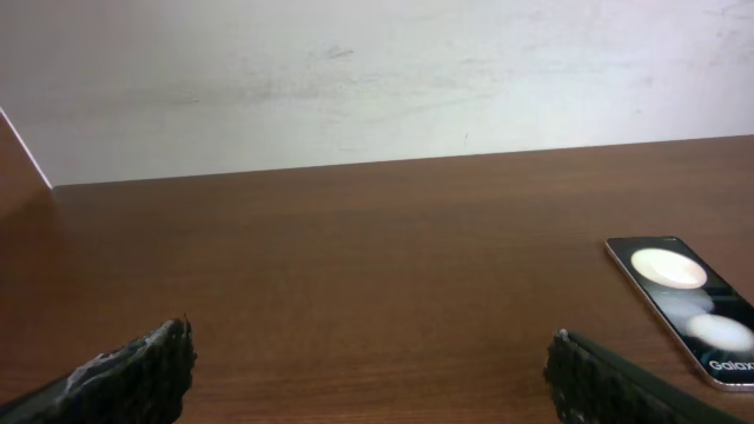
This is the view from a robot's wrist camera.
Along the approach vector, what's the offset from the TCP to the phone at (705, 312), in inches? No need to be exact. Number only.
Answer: 6
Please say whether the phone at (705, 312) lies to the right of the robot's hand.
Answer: yes
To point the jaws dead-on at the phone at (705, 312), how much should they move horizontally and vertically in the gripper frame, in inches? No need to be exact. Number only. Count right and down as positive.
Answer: (10, 5)
